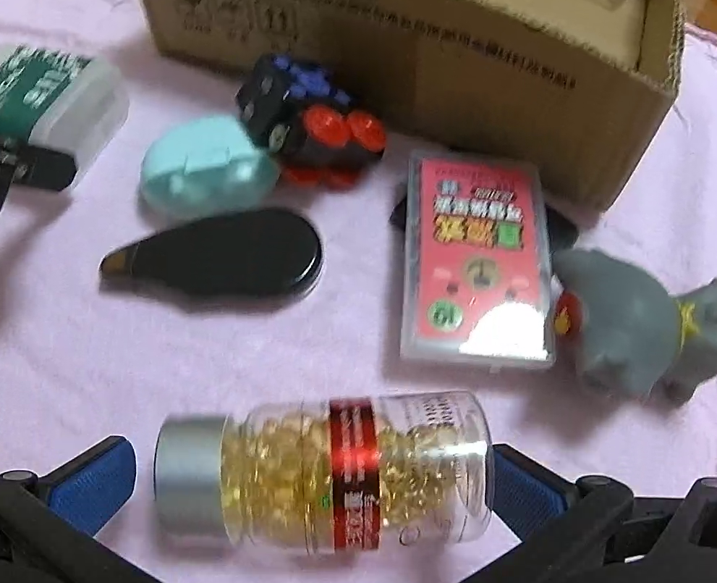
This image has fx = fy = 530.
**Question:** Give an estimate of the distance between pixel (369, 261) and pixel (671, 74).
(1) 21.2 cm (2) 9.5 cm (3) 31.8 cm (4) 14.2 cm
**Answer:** (4)

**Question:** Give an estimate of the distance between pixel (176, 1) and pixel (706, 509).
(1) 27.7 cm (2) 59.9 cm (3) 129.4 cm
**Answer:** (1)

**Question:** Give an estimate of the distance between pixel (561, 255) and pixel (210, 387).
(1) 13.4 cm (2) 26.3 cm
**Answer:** (1)

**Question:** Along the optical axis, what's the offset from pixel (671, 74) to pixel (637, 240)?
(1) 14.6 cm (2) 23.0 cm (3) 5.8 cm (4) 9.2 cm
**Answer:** (3)

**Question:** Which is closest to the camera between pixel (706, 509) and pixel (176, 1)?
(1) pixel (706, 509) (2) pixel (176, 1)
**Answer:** (1)

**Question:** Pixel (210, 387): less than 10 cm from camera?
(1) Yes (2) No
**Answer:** (2)

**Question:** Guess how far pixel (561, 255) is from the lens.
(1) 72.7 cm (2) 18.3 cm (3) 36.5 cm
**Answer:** (2)

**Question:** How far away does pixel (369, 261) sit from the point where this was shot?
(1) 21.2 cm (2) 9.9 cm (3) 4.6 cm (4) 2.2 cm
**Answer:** (1)

